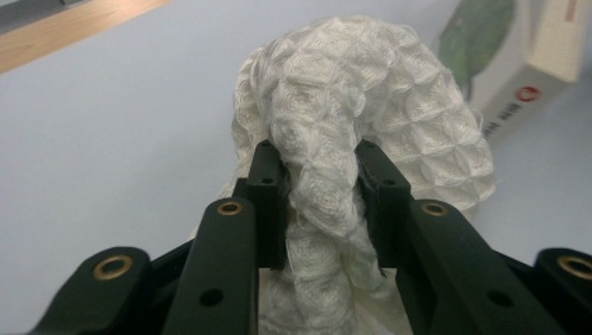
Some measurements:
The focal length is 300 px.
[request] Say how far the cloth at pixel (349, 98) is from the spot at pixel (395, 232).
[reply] Straight line: 0.042 m.
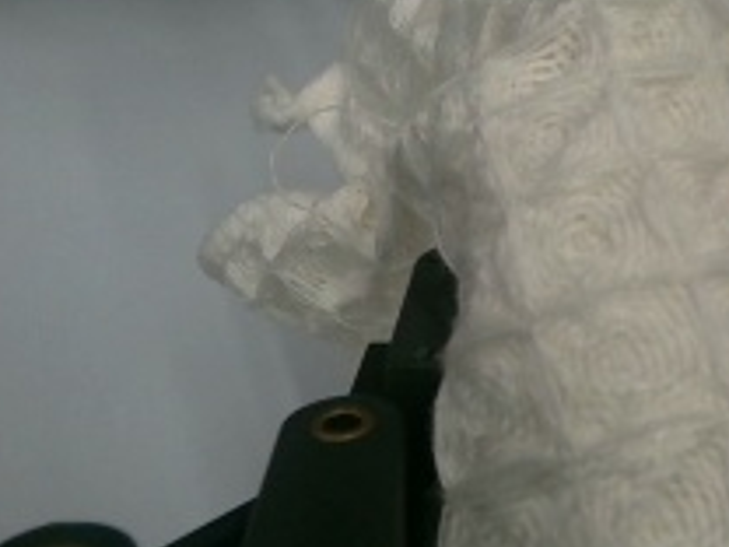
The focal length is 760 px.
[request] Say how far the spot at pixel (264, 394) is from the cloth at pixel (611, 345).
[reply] Straight line: 0.162 m.
